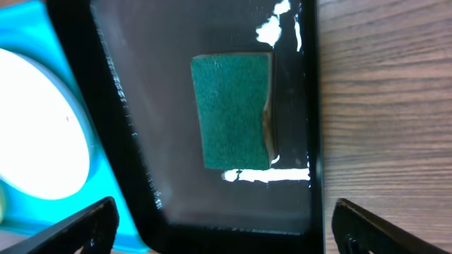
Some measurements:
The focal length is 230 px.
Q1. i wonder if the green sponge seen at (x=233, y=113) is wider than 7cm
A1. no

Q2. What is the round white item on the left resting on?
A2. The round white item is on a bright blue surface.

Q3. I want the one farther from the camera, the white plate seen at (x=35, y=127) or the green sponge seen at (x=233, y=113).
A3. the white plate

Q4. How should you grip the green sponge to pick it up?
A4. Gently, by its two long sides

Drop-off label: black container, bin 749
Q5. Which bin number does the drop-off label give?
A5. Bin 749

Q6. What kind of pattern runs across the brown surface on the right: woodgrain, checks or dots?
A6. Woodgrain

